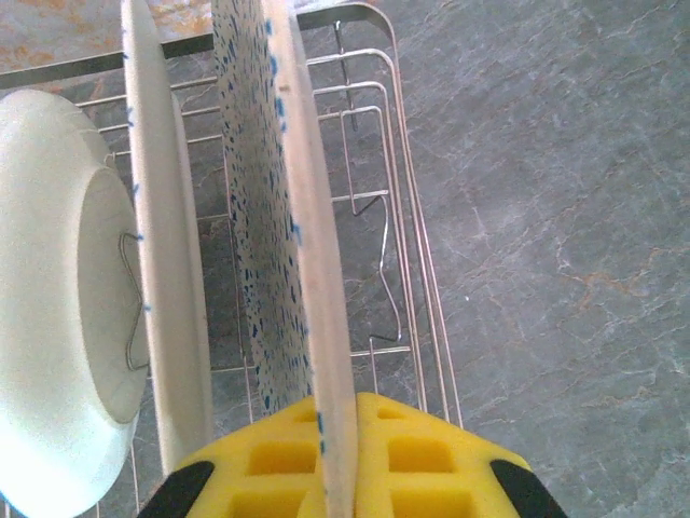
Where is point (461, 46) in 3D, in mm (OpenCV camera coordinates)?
(87, -161, 324)

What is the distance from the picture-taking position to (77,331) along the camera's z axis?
16.0cm

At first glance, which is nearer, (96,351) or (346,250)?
(96,351)

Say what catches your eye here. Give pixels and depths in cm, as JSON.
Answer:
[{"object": "speckled plate", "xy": [307, 248], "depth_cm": 5.9}]

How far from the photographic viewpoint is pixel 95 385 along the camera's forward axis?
172 mm

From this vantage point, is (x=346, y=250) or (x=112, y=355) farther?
(x=346, y=250)

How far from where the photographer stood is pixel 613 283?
29.6cm

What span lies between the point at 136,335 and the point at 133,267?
4.2 cm

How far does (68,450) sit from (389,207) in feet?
0.780

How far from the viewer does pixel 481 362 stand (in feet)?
0.990

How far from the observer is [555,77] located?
1.030ft

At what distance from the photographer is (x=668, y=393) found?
286mm

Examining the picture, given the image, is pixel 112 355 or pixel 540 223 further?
pixel 540 223

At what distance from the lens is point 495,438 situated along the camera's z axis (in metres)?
0.296

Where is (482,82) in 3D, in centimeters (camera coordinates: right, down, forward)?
(10.2, -13.2, 32.0)

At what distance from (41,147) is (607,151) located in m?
0.341

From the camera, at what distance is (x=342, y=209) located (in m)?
0.323
